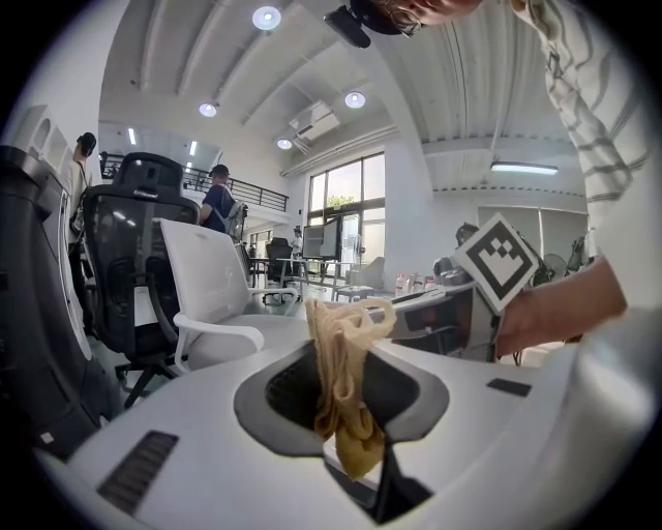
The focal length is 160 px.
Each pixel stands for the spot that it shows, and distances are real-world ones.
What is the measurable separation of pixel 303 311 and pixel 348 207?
13.362 feet

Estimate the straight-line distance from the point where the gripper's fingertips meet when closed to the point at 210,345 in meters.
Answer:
0.608

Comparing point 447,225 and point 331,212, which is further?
point 331,212

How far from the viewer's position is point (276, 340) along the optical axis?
55.7cm

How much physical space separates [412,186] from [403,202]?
0.479 metres

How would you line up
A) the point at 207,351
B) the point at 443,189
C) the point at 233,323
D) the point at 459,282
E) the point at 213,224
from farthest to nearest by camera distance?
1. the point at 443,189
2. the point at 213,224
3. the point at 233,323
4. the point at 207,351
5. the point at 459,282

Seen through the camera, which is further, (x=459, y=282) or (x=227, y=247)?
(x=227, y=247)

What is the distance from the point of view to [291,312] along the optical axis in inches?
82.24

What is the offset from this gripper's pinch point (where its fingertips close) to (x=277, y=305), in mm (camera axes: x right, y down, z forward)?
(-881, 608, 2216)

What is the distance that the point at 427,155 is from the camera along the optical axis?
1876 millimetres

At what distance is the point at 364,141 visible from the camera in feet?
13.462

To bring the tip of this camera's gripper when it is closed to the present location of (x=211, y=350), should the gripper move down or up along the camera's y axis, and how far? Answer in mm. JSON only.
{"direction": "down", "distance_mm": 243}

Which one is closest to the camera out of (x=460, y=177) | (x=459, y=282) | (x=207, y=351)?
(x=459, y=282)

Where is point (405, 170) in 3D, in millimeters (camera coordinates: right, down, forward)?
(1977, -2558, 3696)

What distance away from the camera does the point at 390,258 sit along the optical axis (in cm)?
410.3

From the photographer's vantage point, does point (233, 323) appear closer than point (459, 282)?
No

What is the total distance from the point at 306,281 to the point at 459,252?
223.8 cm

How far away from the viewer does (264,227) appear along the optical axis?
701.2cm

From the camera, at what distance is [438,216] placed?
11.028 ft

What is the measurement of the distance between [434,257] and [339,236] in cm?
305.8

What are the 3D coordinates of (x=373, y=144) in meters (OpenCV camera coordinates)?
(1.268, -3.763, 4.160)

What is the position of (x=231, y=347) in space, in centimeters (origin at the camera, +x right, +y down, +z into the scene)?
(-35.9, 29.4, 45.4)

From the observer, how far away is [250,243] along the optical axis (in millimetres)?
7514

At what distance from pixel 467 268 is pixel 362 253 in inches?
181.83

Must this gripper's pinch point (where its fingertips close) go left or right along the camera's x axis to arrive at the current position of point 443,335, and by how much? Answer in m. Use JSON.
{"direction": "right", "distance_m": 0.103}

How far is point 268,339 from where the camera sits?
1.827ft

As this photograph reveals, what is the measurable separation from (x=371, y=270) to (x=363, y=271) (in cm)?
12.3
